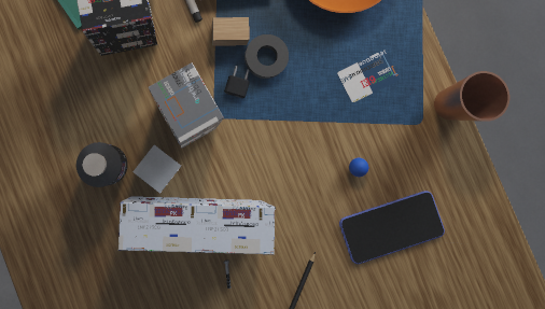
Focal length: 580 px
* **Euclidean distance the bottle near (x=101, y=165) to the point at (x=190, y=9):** 29.9cm
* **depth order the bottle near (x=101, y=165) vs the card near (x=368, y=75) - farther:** the card
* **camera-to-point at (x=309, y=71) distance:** 93.3cm
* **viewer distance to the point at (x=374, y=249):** 93.4cm
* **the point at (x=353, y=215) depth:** 93.0cm
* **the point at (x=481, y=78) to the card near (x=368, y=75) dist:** 16.3cm
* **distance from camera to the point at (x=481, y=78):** 87.9cm
